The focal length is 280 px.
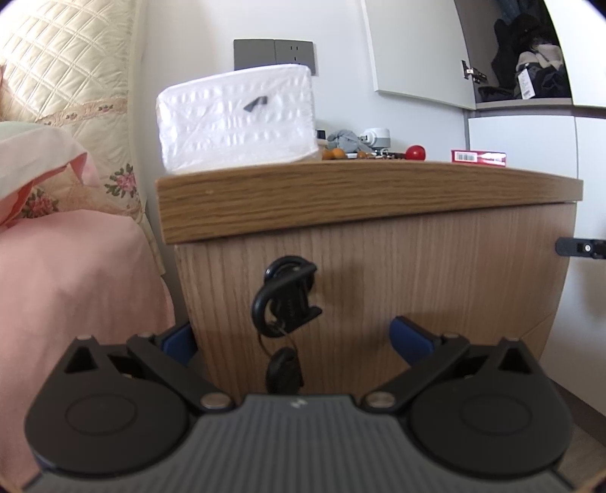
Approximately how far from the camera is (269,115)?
0.133 metres

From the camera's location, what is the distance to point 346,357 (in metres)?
0.144

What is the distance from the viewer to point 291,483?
36 millimetres

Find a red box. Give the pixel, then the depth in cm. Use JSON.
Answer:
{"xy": [478, 157], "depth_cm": 31.7}

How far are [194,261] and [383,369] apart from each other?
0.126 m

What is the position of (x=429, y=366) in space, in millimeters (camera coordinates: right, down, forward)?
(38, 34, 72)

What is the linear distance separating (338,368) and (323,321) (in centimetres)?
3.4

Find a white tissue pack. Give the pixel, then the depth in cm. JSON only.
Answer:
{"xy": [237, 118], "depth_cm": 13.2}

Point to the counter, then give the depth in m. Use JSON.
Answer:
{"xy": [341, 197], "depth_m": 0.109}

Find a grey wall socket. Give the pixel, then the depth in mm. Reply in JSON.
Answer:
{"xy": [275, 53], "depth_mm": 461}

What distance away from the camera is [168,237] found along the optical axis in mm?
94

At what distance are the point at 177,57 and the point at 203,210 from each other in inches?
20.46

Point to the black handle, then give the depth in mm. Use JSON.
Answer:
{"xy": [286, 300], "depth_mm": 102}

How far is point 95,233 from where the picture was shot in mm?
220

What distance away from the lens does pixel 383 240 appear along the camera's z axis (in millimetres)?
130

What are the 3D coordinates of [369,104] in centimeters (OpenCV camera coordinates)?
(15.4, -33.1, 55.5)

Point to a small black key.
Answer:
(284, 370)

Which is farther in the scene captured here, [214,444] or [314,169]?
[314,169]

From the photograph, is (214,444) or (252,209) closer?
(214,444)

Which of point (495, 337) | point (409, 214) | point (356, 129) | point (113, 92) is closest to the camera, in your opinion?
point (409, 214)

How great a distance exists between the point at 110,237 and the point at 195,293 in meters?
0.192

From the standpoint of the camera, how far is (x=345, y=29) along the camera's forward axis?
1.588ft

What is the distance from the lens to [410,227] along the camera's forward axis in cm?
13.2
